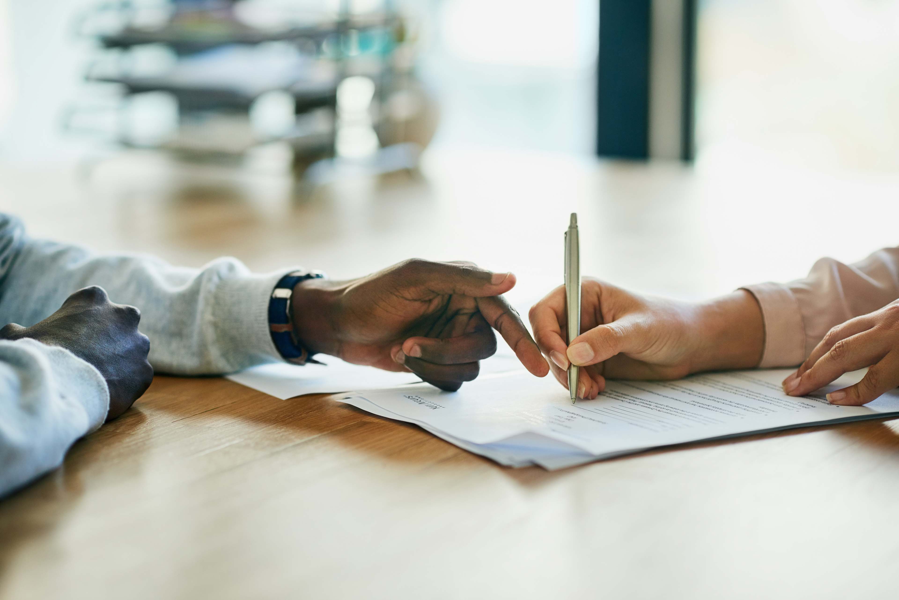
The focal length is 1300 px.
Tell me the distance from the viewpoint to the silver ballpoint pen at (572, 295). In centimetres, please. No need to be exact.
89 cm
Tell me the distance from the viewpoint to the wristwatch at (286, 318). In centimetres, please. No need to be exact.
101 cm
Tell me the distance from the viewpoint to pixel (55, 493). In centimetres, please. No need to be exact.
80 cm
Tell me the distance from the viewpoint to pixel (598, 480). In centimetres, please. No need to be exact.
81 cm
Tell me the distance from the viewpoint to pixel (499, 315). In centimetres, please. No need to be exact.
92 cm
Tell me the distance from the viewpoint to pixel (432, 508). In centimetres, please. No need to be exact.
78 cm
